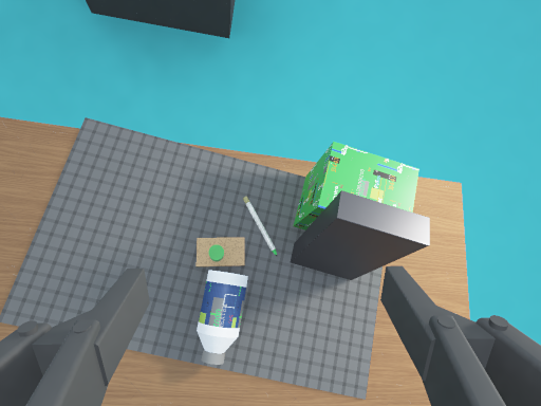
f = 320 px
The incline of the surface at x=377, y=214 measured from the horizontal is 10°.
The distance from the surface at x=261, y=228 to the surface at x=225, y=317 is 0.144 m.
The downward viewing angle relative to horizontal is 74°.
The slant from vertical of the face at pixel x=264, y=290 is 90°.
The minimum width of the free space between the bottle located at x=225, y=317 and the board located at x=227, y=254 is 0.007 m.
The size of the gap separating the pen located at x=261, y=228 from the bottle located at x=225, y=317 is 0.057 m.
